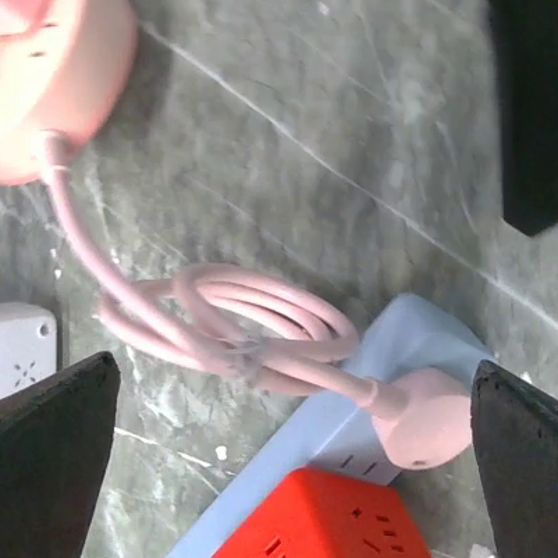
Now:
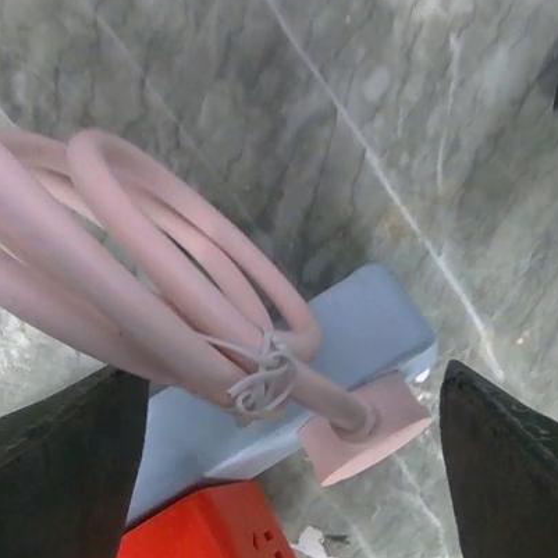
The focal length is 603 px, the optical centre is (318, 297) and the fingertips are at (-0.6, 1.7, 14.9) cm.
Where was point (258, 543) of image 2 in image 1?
[360, 516]
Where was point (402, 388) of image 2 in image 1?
[442, 382]
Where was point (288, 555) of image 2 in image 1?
[406, 538]
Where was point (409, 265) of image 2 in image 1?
[473, 294]
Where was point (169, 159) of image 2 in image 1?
[282, 267]
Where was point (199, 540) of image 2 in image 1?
[297, 501]
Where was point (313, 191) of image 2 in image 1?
[379, 260]
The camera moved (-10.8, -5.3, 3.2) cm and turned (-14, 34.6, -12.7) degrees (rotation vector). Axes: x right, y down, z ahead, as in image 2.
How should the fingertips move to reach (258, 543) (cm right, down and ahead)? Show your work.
Same point in image 1: (360, 516)
Lens distortion: small
With the camera's turn undone = (360, 516) rotated by (14, -34.6, 12.7) degrees = (-70, 340)
Disparity in x = -70 − 258 = -328 px
Pixels from centre = -70 − 318 = -388 px
Depth = (focal length × move right − pixels from centre × move ahead) ÷ disparity = (603 × (-10.8) − (-388) × 3.2) ÷ (-328) = (-6512.4 − (-1241.6)) ÷ (-328) = -5270.8 ÷ (-328) = 16.1 cm
Right of the camera = (x − centre x) × depth ÷ focal length = (258 − 318) × 16.1 ÷ 603 = -1.6 cm
Down from the camera = (y − centre y) × depth ÷ focal length = (543 − 297) × 16.1 ÷ 603 = 6.6 cm
Offset = (right, down, depth) − fingertips = (-1.6, 6.6, 16.1) − (-0.6, 1.7, 14.9) = (-1.0, 4.9, 1.2) cm
If I closed now, would that point be between the fingertips? no
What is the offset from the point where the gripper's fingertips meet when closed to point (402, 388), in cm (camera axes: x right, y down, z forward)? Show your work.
Same point in image 1: (442, 382)
Lens distortion: small
With the camera's turn undone = (442, 382) rotated by (14, -34.6, 12.7) degrees = (58, 214)
Disparity in x = 58 − 402 = -344 px
Pixels from centre = 58 − 318 = -260 px
Depth = (focal length × move right − pixels from centre × move ahead) ÷ disparity = (603 × (-10.8) − (-260) × 3.2) ÷ (-344) = (-6512.4 − (-832)) ÷ (-344) = -5680.4 ÷ (-344) = 16.5 cm
Right of the camera = (x − centre x) × depth ÷ focal length = (402 − 318) × 16.5 ÷ 603 = 2.3 cm
Down from the camera = (y − centre y) × depth ÷ focal length = (388 − 297) × 16.5 ÷ 603 = 2.5 cm
Offset = (right, down, depth) − fingertips = (2.3, 2.5, 16.5) − (-0.6, 1.7, 14.9) = (2.9, 0.8, 1.6) cm
If I closed now, would that point be between the fingertips? maybe
